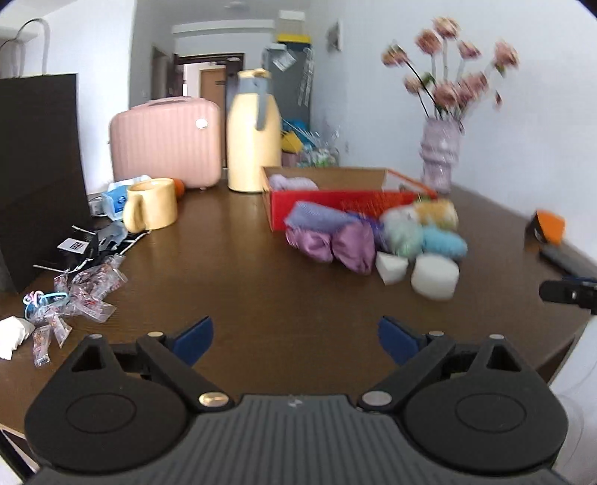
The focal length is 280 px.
**Question:** In terms of depth, which comes first from the camera: the blue plush at pixel 444,241 or the lilac towel at pixel 293,183? Use a full sentence.
**Answer:** In the depth comparison of the blue plush at pixel 444,241 and the lilac towel at pixel 293,183, the closer one is the blue plush.

**Question:** quick q: the white wedge at pixel 390,265 under 700 mm from the cam?
**Answer:** yes

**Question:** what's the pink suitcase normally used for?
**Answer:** it's for carrying clothes and other belongings when travelling.

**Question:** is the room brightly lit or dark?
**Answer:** brightly lit

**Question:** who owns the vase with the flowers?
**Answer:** can't tell from the photo

